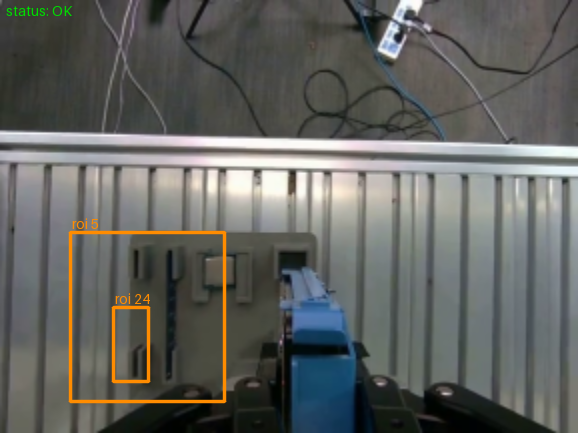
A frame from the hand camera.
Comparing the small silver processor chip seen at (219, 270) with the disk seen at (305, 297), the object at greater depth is the small silver processor chip.
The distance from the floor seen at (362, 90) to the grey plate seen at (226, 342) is 111cm.
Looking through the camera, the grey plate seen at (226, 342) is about 40cm away.
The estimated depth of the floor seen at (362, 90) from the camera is 127cm.
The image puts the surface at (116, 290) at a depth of 41cm.
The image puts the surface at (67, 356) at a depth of 40cm.
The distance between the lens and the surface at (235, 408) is 10cm.
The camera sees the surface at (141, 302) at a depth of 40cm.
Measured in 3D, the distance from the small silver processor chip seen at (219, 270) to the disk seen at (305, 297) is 25cm.
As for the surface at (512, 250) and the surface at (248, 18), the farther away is the surface at (248, 18).
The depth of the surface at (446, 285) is 41cm.
